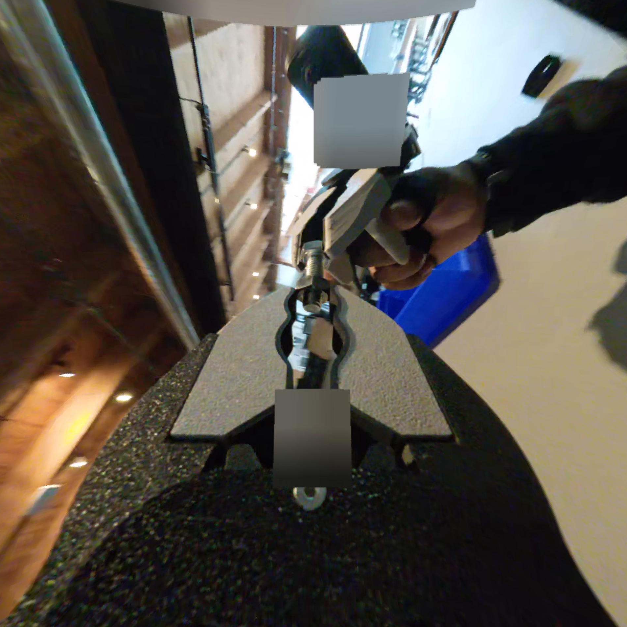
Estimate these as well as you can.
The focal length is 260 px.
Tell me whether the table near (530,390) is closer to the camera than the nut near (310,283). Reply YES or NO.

NO

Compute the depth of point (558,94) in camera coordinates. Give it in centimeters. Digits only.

20.7

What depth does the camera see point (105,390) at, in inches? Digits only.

121.1

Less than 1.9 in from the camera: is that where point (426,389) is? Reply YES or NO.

NO

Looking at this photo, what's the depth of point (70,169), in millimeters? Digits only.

2161

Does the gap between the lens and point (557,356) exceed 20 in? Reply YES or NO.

NO

